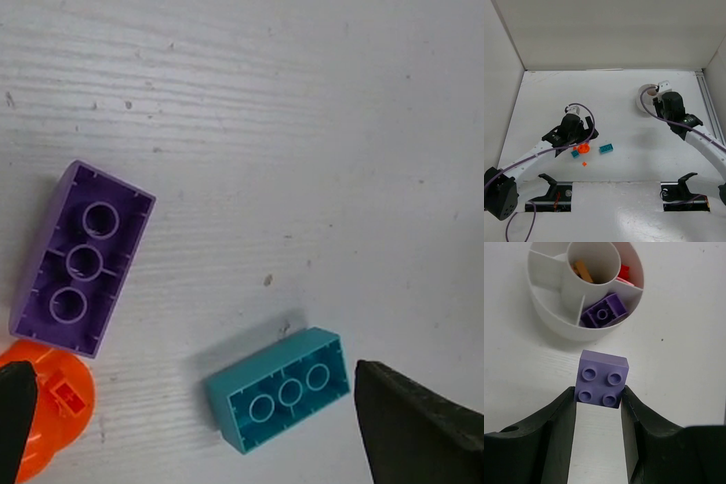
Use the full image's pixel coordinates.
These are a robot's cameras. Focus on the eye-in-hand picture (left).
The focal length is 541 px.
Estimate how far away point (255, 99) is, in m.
0.232
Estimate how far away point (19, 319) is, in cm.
18.5
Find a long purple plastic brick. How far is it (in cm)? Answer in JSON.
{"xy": [82, 258], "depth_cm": 19.4}
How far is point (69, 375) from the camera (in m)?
0.205
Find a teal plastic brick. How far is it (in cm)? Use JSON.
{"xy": [277, 390], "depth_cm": 24.1}
